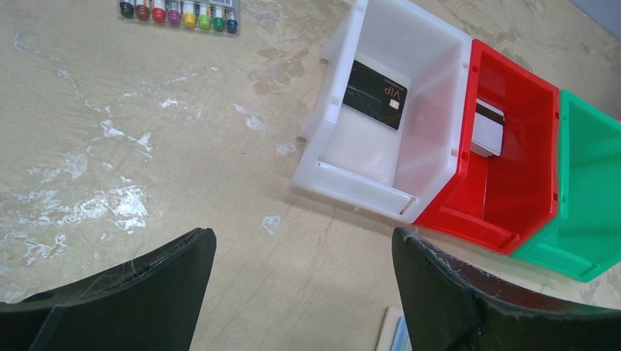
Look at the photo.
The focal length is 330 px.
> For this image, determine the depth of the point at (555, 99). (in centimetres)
33.0 cm
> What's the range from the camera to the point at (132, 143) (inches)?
10.3 in
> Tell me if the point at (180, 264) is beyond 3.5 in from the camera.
Yes
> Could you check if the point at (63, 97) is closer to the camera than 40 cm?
Yes
